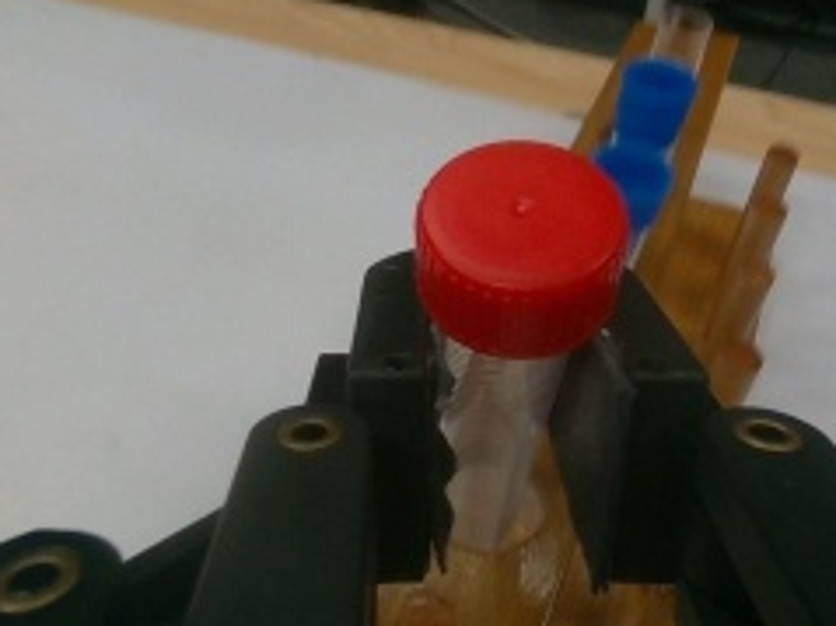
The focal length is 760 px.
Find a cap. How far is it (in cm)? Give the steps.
Pixel: (519, 215)
Edge pixels: (418, 248), (624, 248)
Size in the image = 624 − 418 = 206 px
Actual size ≈ 2.1 cm
Depth = focal length × actual size / size in the image = 760 × 2.1 / 206 = 7.7 cm
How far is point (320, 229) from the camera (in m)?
0.32
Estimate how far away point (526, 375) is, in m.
0.08
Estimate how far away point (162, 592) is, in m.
0.06
